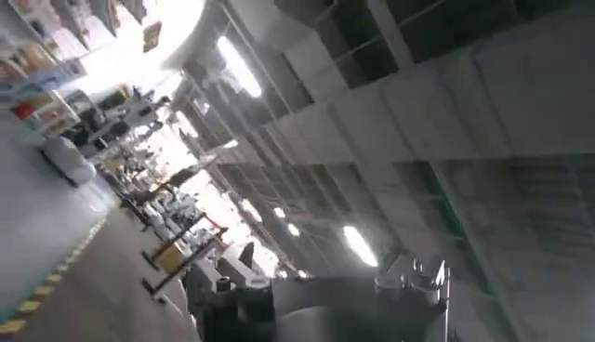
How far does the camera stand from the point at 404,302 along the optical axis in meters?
0.136

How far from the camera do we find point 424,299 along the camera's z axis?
0.136 metres

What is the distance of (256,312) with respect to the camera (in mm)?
129
